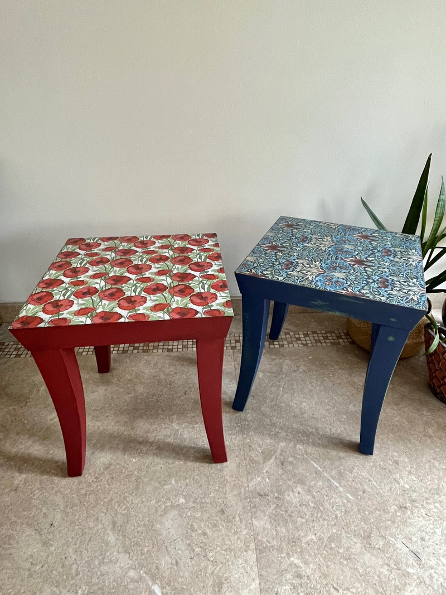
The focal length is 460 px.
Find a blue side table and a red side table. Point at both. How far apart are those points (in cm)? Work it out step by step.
Blue side table: pixel (336, 290), depth ~ 90.1 cm
Red side table: pixel (126, 315), depth ~ 84.5 cm
Difference in the image plane ~ 40.1 cm
Depth difference = 90.1 - 84.5 = 5.6 cm
Total distance = sqrt(difference in the image plane**2 + depth difference**2) = sqrt(40.1**2 + 5.6**2) = 40.5 cm
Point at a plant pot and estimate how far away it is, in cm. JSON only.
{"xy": [365, 337], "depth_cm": 133.4}
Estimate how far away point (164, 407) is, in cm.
118.0
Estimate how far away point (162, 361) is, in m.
1.34
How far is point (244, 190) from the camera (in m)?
1.32
